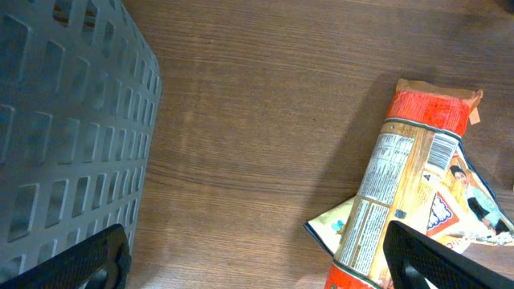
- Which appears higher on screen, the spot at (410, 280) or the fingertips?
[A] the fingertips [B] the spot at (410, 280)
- A
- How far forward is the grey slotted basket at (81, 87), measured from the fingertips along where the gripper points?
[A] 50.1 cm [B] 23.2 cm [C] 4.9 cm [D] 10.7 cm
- D
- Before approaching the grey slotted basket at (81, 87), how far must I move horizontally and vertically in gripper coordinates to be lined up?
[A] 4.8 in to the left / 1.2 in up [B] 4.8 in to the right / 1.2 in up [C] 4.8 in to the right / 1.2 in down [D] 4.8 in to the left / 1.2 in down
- A
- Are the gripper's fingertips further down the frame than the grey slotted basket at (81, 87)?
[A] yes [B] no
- A
